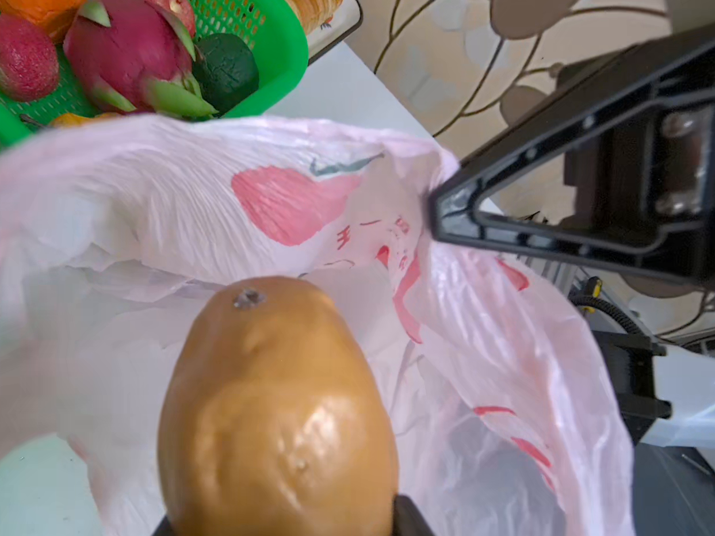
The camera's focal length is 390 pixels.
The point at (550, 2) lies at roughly 0.499 metres from the camera.
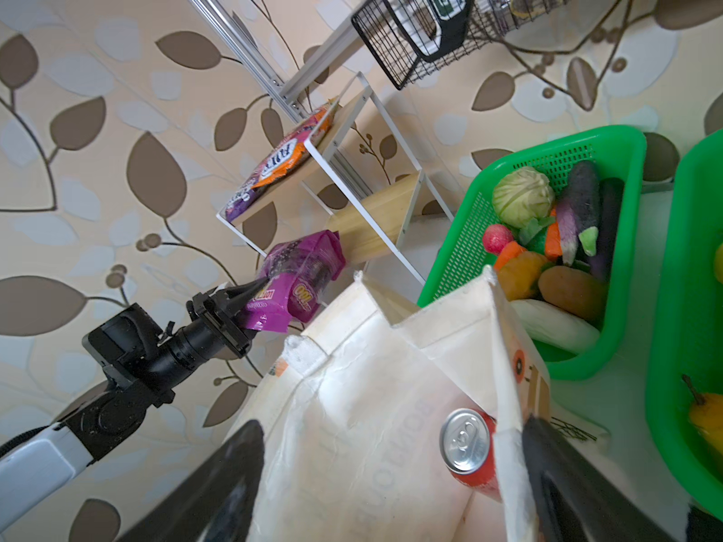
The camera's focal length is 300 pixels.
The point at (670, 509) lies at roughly 0.238 metres from the camera.
